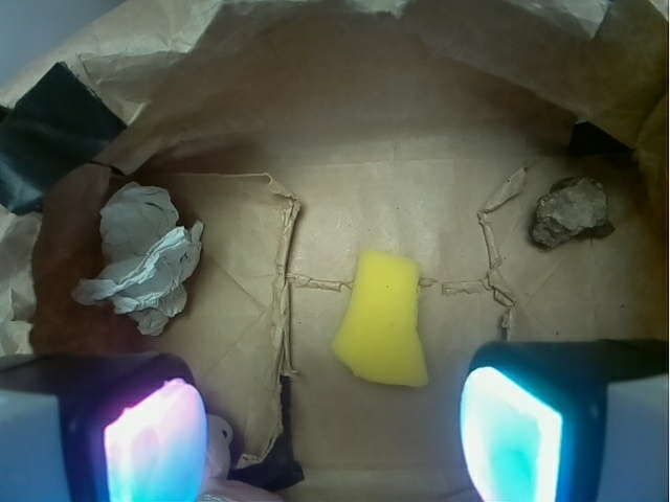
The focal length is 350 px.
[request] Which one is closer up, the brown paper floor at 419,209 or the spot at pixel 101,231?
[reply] spot at pixel 101,231
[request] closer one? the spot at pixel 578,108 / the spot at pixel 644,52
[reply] spot at pixel 644,52
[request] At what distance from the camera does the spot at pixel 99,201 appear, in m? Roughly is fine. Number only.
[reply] 0.16
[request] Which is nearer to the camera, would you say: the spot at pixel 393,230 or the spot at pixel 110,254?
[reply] spot at pixel 110,254
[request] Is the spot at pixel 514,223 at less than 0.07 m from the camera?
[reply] no
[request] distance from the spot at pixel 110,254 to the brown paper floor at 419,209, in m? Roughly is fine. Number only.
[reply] 0.15
